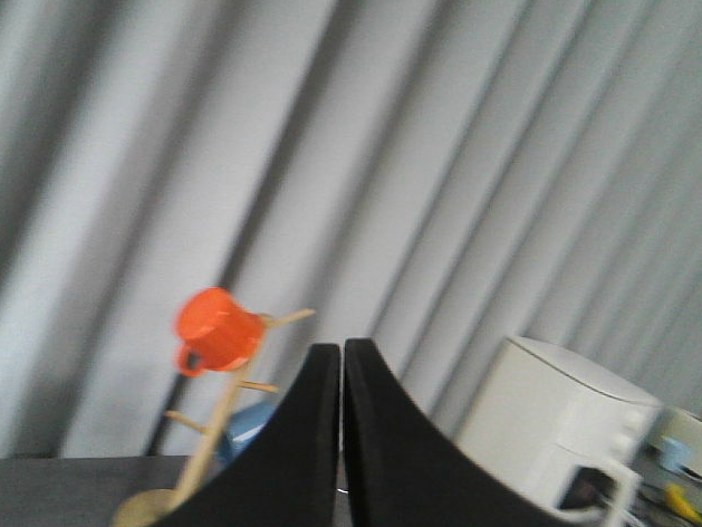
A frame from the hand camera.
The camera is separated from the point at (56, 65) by 56 centimeters.
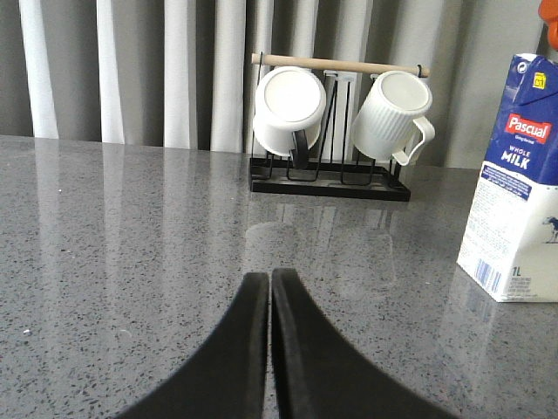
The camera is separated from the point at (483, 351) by 31 centimeters.
